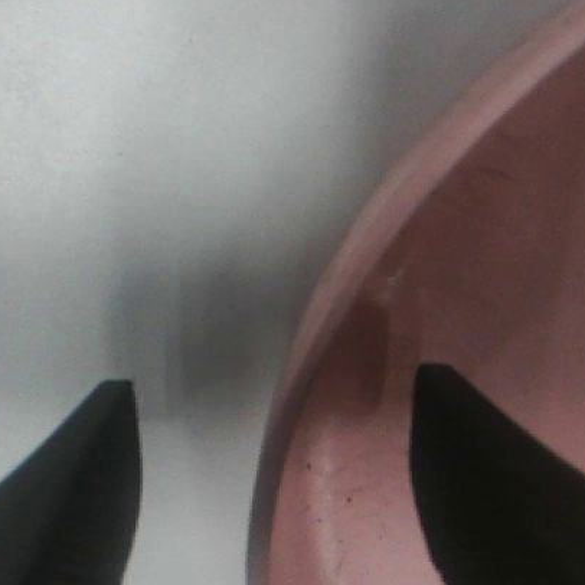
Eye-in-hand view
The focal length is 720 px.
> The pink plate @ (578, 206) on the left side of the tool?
no
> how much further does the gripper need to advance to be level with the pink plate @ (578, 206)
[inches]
0.4
